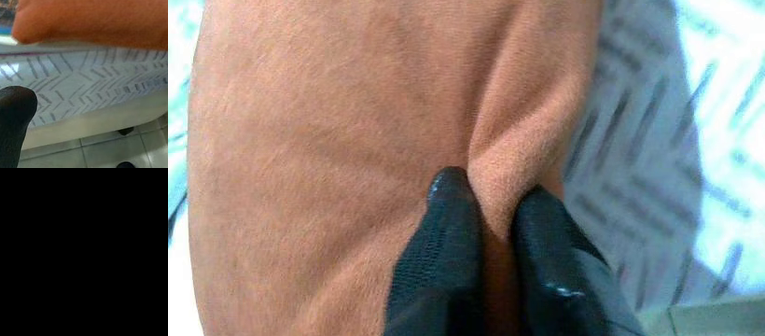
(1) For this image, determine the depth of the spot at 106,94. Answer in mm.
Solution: I'd estimate 430 millimetres.
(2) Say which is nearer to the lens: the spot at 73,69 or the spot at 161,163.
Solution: Pretty sure it's the spot at 73,69.
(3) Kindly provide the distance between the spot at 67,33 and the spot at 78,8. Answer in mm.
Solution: ~28 millimetres
